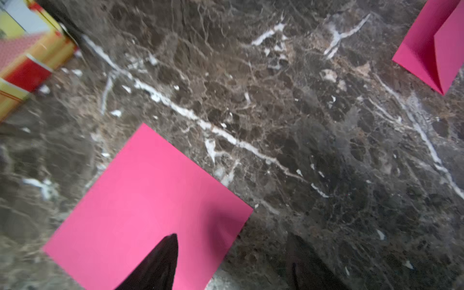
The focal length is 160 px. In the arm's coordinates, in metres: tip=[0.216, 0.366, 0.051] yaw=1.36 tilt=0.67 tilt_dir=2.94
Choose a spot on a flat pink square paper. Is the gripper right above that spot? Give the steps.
Flat pink square paper: at (150, 208)
Going straight down, the gripper lands at: (231, 226)
Offset right in the picture ~ -0.066 m
Offset up in the picture ~ 0.012 m
Picture right, in the arm's axes = (cos(yaw), sin(yaw)) = (cos(1.36), sin(1.36)) = (0.209, 0.978)
Picture up, in the arm's axes = (-sin(yaw), cos(yaw)) = (-0.978, 0.209)
Move = offset right * picture right + offset up * picture up = -0.066 * (0.209, 0.978) + 0.012 * (-0.978, 0.209) = (-0.026, -0.062) m
Target = tip + move = (0.216, 0.366) + (-0.026, -0.062) = (0.190, 0.304) m
Length of the move = sqrt((-0.026)**2 + (-0.062)**2) = 0.067 m
Lined up (within 0.02 m)? 0.067 >= 0.02, so no
